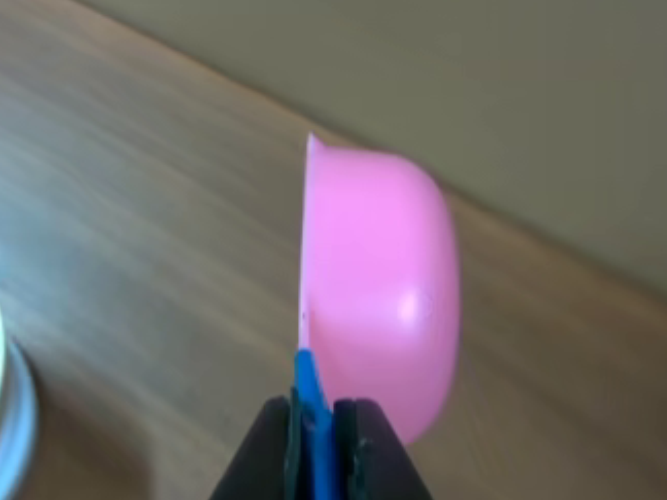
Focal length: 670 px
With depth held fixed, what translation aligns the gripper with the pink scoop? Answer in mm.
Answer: right: 11 mm, up: 3 mm
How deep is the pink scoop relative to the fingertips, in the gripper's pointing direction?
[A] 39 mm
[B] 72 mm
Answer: A
